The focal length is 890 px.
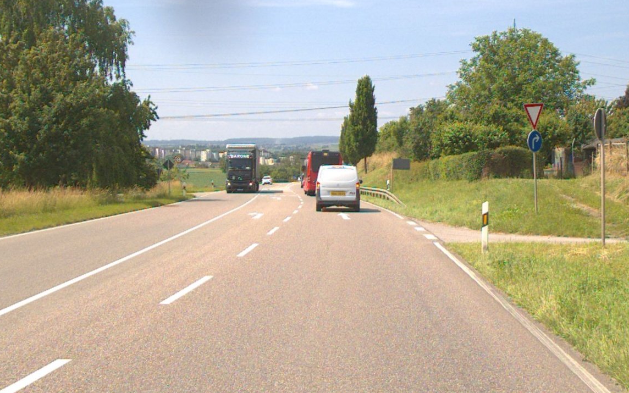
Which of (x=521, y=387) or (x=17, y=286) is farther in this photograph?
(x=17, y=286)

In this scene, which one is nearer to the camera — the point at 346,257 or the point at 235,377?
the point at 235,377

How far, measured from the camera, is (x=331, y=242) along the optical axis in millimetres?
20766

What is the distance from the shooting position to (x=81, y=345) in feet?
26.9

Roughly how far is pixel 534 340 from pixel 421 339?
1.08 m

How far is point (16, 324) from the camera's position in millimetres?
9324

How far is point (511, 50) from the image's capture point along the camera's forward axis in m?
74.2

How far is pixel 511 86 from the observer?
7246 cm

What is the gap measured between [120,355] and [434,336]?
2.94 metres

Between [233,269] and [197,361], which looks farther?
[233,269]

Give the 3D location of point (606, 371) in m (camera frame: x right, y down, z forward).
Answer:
(2.33, 1.33, 7.02)

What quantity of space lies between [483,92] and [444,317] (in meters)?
67.2

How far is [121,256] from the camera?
1721cm

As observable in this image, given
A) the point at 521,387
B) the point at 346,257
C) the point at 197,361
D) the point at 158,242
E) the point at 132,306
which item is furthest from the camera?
the point at 158,242

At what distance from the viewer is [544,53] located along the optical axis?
72042mm

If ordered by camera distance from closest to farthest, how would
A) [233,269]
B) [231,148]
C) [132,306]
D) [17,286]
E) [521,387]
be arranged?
1. [521,387]
2. [132,306]
3. [17,286]
4. [233,269]
5. [231,148]

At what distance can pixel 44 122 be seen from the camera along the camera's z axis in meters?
41.0

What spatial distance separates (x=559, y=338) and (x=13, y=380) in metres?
4.90

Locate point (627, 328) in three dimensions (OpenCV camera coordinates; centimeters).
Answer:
(283, 114, 793)

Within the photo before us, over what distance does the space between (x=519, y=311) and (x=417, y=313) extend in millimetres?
1244

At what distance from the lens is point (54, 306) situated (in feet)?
34.5

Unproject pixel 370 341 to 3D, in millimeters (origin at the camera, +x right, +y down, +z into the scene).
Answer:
(529, 1305, 8387)

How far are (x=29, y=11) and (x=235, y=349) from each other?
4626 centimetres
